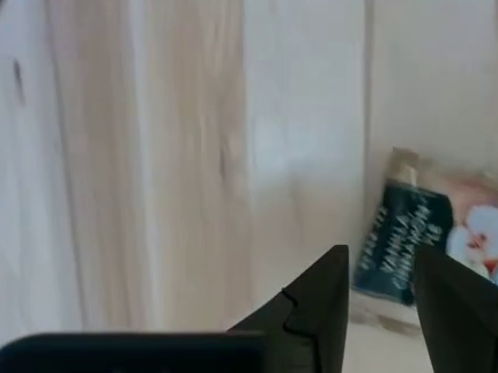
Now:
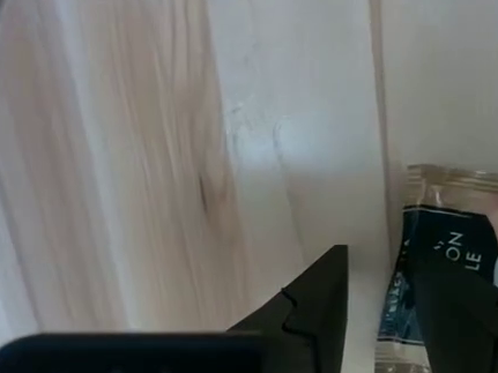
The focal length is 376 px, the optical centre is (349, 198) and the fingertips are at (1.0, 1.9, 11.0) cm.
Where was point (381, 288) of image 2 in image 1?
[358, 245]
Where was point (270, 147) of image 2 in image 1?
[280, 137]
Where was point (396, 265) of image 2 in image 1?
[372, 228]
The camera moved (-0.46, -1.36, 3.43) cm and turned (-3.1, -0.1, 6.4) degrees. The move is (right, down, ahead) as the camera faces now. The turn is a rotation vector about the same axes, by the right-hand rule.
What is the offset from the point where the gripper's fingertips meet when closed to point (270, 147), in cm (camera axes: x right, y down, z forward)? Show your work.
In image 1: (280, 137)
Lens distortion: small
Corrected for the turn = (280, 137) rotated by (3.1, 0.1, -6.4) degrees = (272, 124)
Disparity in y = 124 - 147 = -23 px
Pixels from centre = 124 - 198 = -74 px
Depth = (focal length * move down - pixels from centre * move ahead) / disparity = (376 * (-1.36) - (-74) * 3.43) / (-23) = (-511.36 - (-253.82)) / (-23) = -257.54 / (-23) = 11.2 cm
Right of the camera = (x - centre x) * depth / focal length = (270 - 349) * 11.2 / 376 = -2.4 cm
Down from the camera = (y - centre y) * depth / focal length = (147 - 198) * 11.2 / 376 = -1.5 cm
Offset = (right, down, depth) - fingertips = (-2.4, -1.5, 11.2) - (1.0, 1.9, 11.0) = (-3.4, -3.4, 0.2) cm
Between the fingers? no
